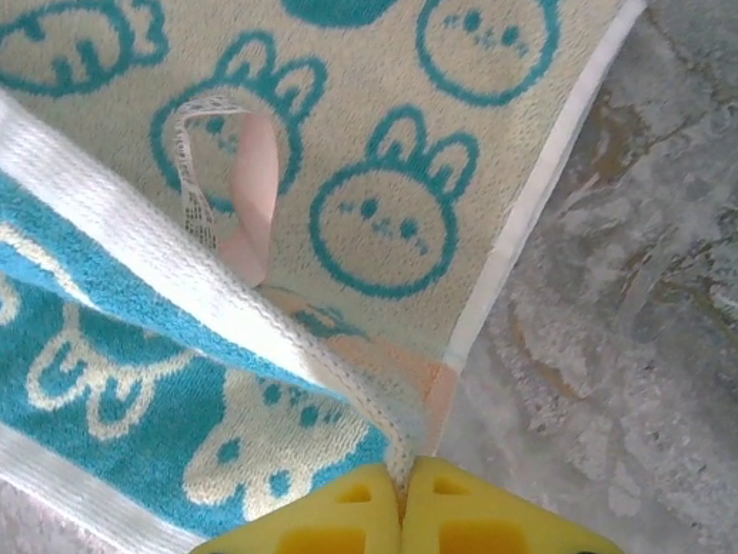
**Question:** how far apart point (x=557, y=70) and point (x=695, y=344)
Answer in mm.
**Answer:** Approximately 107 mm.

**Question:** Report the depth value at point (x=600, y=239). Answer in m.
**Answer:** Approximately 0.192 m.

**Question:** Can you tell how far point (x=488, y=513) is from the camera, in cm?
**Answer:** Approximately 7.2 cm.

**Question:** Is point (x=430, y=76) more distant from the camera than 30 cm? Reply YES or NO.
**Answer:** NO.

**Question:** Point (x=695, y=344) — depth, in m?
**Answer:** Approximately 0.185 m.

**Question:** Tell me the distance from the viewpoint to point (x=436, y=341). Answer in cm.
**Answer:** Approximately 18.1 cm.

